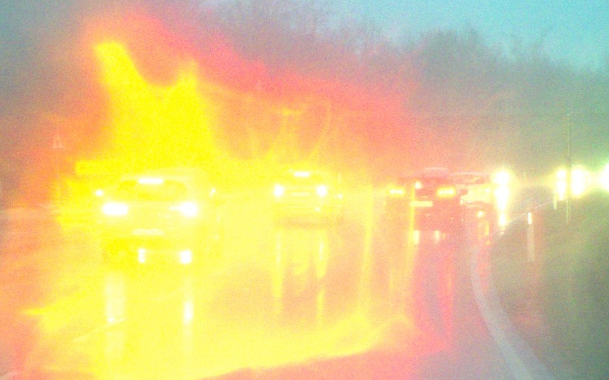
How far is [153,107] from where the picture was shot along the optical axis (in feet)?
247

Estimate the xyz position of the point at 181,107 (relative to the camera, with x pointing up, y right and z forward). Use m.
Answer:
(2.91, -4.40, 75.46)

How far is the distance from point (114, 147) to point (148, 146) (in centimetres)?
122

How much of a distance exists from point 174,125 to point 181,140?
0.59m

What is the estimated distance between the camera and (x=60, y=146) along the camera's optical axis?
75375 mm

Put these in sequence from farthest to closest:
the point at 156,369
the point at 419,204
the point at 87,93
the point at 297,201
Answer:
the point at 87,93
the point at 297,201
the point at 419,204
the point at 156,369

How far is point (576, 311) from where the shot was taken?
25.4 meters

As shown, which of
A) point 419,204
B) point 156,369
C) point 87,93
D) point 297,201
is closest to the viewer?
point 156,369

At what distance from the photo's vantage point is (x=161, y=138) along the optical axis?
2961 inches

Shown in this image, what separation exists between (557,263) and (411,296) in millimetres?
12427

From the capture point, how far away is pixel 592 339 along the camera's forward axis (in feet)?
68.2

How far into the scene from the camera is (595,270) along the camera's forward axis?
112 feet

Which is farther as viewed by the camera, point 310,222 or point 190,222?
point 310,222

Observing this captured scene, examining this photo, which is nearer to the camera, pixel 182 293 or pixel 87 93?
pixel 182 293

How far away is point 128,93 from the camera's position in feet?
247

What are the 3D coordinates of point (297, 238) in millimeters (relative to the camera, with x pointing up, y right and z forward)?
(-1370, -211, 59631)

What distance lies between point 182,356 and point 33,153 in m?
40.8

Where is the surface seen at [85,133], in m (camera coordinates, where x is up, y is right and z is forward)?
(1.99, -7.76, 75.37)

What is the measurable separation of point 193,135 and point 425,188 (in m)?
29.1

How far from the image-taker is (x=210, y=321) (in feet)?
116

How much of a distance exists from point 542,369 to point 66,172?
193 feet

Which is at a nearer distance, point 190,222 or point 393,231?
point 190,222

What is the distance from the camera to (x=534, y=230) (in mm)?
34786
